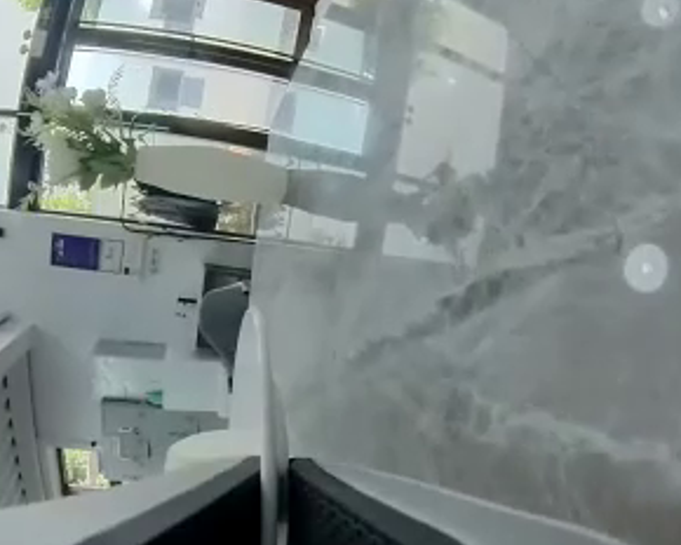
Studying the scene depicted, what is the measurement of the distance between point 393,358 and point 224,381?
3.055m

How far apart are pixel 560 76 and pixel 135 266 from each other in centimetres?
341.8

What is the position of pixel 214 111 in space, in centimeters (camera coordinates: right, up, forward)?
(-120.8, 162.4, 322.9)

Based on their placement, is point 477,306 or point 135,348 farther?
point 135,348

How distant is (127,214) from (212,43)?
1915mm

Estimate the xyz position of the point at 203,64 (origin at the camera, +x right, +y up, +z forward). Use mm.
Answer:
(-1296, 2089, 3080)

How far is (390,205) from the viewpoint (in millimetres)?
238

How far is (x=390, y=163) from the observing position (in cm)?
24.3

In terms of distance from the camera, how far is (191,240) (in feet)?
10.052

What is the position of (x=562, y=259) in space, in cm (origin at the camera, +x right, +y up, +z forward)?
(8.0, 0.5, 12.1)

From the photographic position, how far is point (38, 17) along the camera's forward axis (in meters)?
2.301

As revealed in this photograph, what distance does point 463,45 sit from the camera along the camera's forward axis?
178mm

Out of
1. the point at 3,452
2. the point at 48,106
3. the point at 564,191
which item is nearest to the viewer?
the point at 564,191

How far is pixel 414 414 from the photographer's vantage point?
0.186 metres

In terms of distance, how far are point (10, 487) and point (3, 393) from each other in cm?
114.9

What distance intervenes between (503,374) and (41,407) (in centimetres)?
436.7

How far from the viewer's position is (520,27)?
0.464 ft

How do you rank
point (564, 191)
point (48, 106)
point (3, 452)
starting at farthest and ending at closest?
point (3, 452) → point (48, 106) → point (564, 191)

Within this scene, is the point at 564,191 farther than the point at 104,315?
No

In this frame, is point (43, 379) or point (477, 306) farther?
point (43, 379)

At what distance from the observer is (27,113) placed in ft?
8.061

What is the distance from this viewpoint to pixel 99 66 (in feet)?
8.891

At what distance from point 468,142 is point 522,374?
0.113 meters
